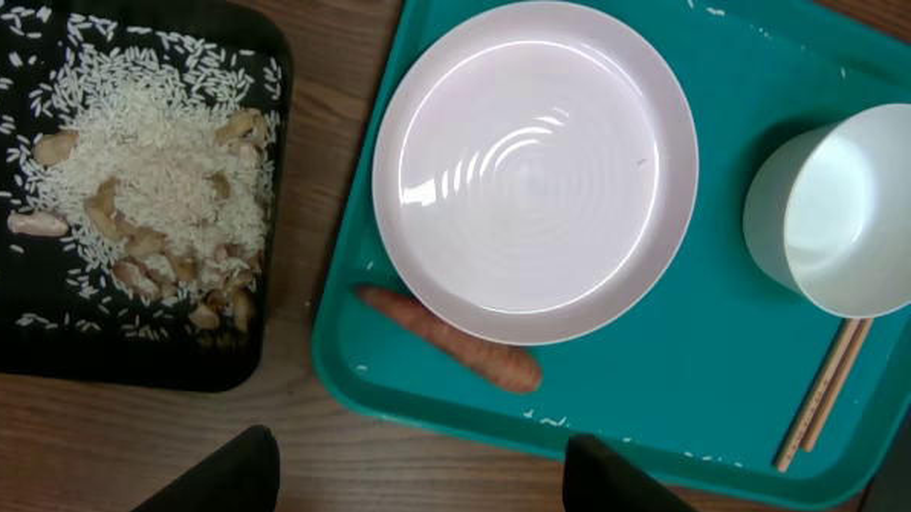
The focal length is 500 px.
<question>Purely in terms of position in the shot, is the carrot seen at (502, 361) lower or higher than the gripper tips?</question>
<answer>higher</answer>
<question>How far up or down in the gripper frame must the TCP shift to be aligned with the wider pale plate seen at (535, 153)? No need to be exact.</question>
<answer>up by 1 cm</answer>
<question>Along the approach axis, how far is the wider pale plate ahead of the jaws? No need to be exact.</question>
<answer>22 cm</answer>
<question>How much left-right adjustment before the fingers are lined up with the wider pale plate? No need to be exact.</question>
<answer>right by 7 cm</answer>
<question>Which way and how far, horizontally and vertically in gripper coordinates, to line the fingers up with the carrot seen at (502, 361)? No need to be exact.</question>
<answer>right by 5 cm / down by 10 cm</answer>
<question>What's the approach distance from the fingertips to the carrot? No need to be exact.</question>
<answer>17 cm</answer>
